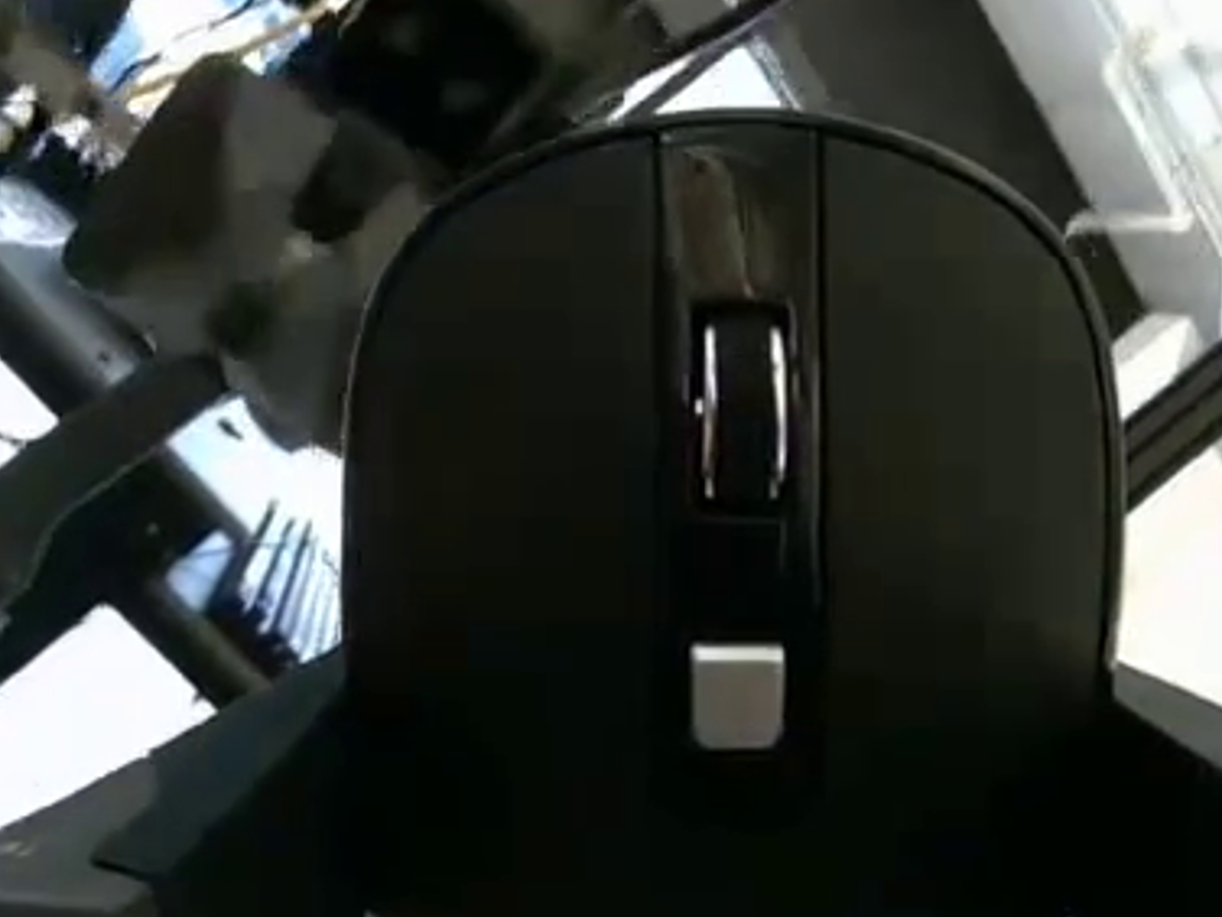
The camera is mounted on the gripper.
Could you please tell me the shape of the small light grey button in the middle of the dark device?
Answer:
Square with rounded corners
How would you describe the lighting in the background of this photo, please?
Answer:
The background has very bright, washed-out areas next to deep shadows.
Can you estimate how long the scroll wheel located at (x=742, y=411) is in cm? Answer in JSON.
Answer:
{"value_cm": 1.6}
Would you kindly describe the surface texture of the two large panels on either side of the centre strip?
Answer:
They look smooth, plain and matte.
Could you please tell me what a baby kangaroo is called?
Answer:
A joey
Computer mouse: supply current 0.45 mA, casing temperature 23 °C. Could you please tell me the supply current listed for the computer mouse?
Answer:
0.45 mA
